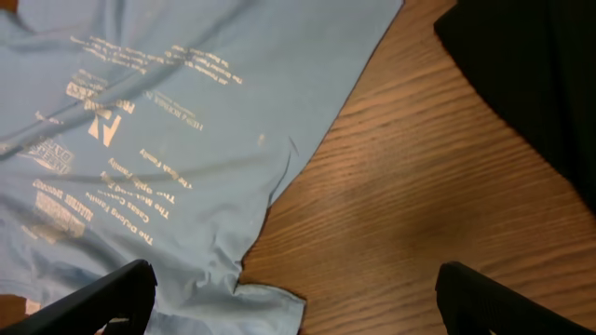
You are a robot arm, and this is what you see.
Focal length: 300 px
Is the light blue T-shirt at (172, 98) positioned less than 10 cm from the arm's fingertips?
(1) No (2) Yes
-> 1
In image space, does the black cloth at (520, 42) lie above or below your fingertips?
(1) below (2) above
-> 2
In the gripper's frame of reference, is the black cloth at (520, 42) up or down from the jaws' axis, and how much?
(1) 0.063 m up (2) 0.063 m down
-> 1
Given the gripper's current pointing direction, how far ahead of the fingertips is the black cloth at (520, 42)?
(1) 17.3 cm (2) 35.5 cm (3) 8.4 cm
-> 1
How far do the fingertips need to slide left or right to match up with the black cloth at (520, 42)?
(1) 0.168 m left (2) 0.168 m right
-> 2
